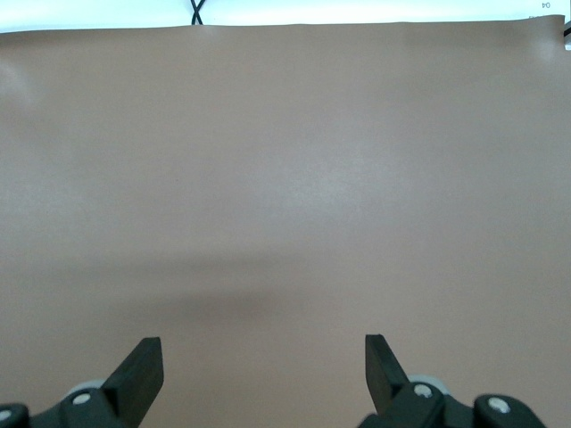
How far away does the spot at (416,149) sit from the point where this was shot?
64.7 cm
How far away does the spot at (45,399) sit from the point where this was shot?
63.3 cm
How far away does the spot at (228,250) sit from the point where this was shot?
64.0 cm
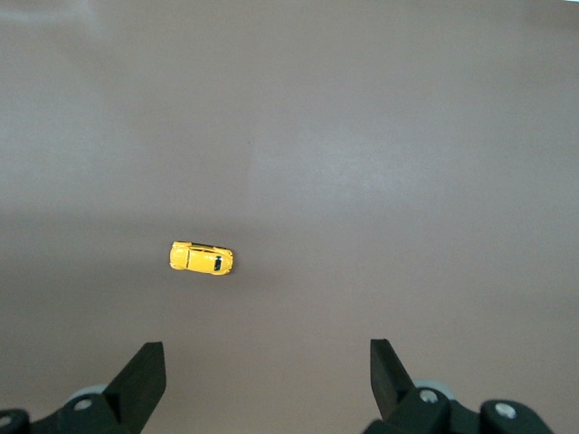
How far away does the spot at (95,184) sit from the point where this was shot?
60.0 cm
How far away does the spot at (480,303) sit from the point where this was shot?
61.4 cm
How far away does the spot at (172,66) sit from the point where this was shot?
58.4 cm
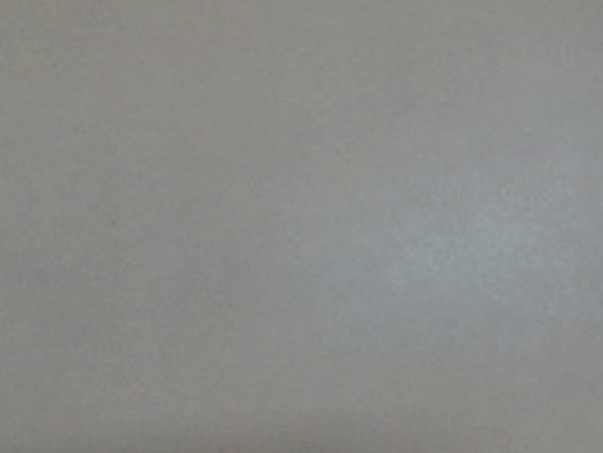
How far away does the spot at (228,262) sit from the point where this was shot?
65.7 cm
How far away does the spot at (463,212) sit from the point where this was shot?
65.0 cm
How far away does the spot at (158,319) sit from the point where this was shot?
65.6 cm
